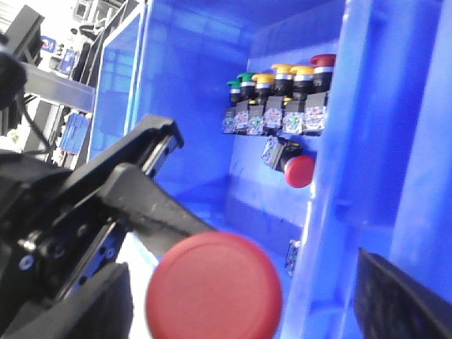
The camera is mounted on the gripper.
<question>Distance between end-effector fingertips and the red button at x=214, y=295? Roughly is fine.</question>
<answer>Approx. 14 millimeters.</answer>
